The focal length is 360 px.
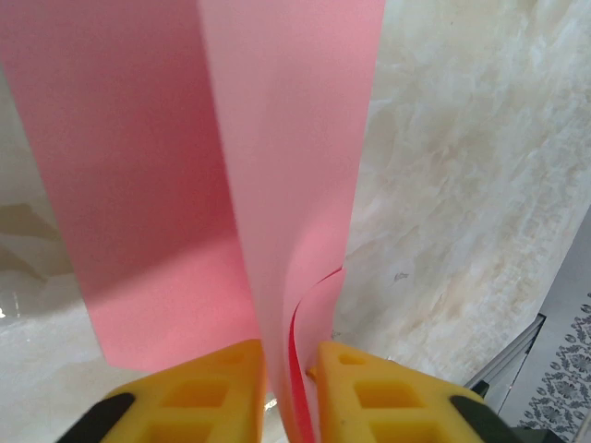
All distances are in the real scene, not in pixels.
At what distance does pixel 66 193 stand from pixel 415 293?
7.91 inches

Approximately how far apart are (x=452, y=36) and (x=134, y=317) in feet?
0.525

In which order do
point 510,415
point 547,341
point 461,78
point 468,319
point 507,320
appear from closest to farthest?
point 461,78, point 468,319, point 507,320, point 547,341, point 510,415

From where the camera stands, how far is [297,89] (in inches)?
4.37

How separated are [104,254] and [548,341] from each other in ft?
2.418

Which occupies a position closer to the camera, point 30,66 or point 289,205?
point 30,66

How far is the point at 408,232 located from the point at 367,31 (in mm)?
105

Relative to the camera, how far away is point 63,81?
0.074 metres

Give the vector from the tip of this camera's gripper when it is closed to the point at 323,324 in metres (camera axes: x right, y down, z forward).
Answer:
(0.015, 0.013, 0.079)

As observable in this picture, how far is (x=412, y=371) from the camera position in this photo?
0.073 meters

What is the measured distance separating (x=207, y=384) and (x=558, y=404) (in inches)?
30.87

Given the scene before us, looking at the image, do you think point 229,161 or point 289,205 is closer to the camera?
point 229,161

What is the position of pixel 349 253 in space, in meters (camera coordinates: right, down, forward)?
(0.027, 0.013, 0.164)

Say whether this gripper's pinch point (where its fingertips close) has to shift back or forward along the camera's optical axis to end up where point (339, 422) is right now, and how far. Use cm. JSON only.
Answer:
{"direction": "back", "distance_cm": 3.6}

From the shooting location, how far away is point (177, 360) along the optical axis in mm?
123

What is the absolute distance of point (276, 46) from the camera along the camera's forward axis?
0.332 ft

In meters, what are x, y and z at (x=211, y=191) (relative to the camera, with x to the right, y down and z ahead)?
(-0.022, -0.010, 0.105)

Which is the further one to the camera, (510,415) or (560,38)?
(510,415)

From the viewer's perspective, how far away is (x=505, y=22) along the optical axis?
0.171 meters

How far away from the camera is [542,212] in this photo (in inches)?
13.45

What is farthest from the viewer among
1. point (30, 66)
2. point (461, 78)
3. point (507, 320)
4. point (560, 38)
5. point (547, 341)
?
point (547, 341)

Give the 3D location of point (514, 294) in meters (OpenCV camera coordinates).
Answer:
(0.252, 0.078, 0.402)

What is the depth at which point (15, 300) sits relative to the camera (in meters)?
0.084

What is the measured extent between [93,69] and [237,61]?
3.6cm

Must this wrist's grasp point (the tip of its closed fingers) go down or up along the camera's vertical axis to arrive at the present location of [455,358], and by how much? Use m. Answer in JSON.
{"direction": "down", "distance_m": 0.096}

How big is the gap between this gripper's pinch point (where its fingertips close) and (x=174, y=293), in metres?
0.042

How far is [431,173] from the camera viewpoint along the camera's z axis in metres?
0.182
